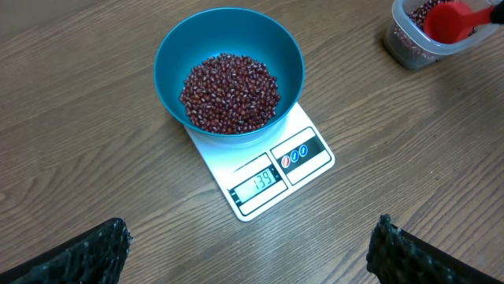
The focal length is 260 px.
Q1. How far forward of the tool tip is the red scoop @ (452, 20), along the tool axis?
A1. About 33.3 centimetres

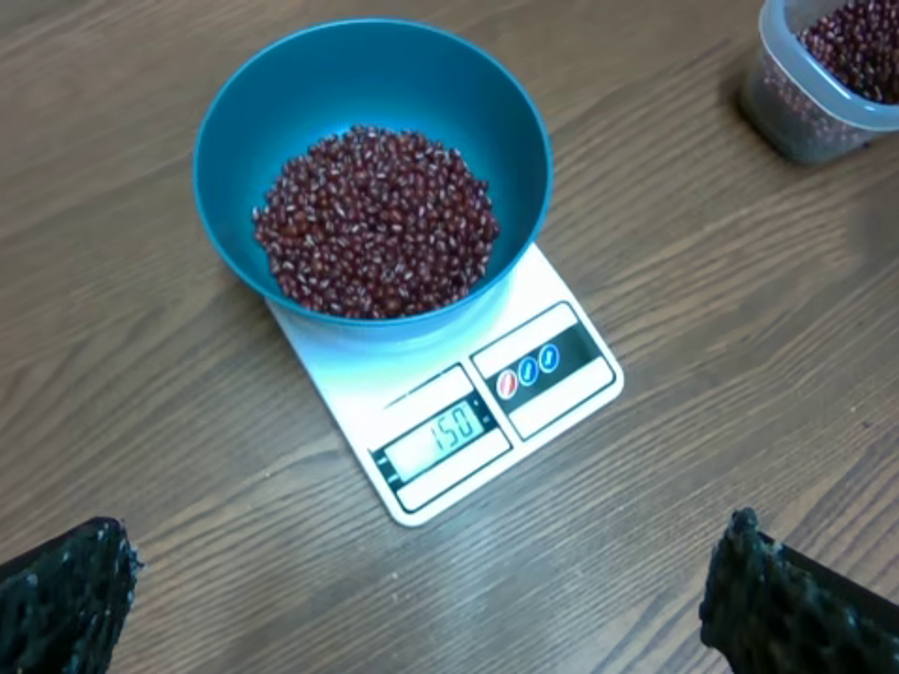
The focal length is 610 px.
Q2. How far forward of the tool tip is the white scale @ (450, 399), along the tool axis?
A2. About 21.3 centimetres

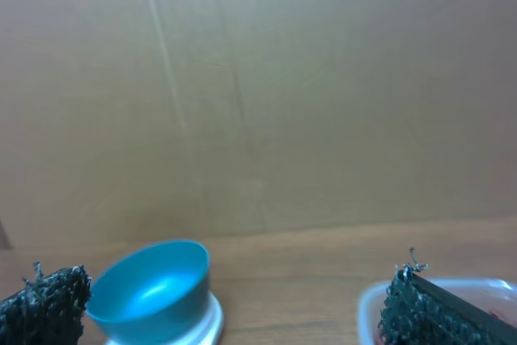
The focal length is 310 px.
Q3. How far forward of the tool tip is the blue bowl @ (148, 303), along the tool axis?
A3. About 26.6 centimetres

